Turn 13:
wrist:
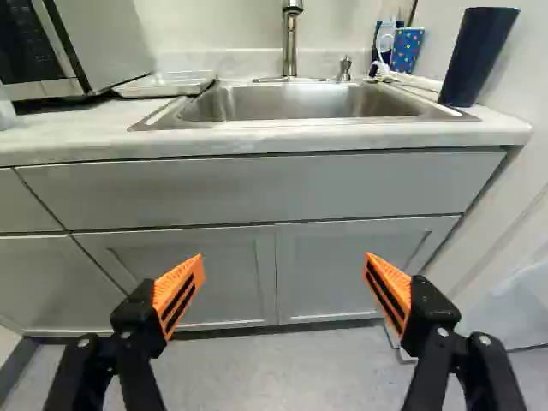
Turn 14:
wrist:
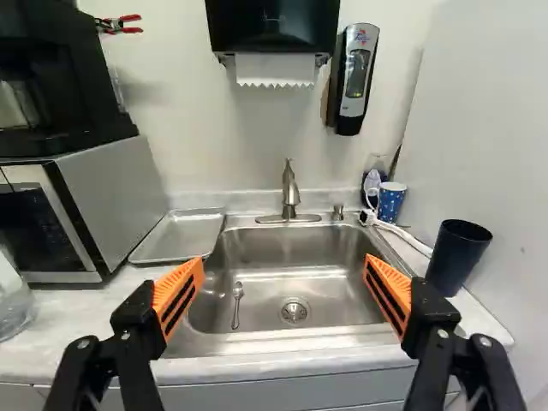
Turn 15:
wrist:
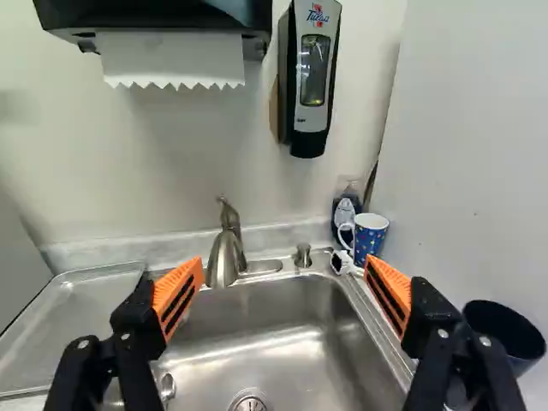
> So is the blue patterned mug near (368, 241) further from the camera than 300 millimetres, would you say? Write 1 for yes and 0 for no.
1
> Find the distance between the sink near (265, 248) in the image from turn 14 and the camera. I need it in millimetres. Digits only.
800
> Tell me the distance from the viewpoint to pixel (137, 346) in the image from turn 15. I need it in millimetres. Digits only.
99
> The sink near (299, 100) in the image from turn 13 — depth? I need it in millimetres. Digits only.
722
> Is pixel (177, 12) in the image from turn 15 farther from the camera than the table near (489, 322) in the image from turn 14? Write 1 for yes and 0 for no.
0
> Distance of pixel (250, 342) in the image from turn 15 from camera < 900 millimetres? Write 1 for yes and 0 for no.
1
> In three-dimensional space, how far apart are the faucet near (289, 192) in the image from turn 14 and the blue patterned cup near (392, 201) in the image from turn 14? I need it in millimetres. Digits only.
406
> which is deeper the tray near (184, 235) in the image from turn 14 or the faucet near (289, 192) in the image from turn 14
tray
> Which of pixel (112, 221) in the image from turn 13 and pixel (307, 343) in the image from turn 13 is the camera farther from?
pixel (307, 343) in the image from turn 13
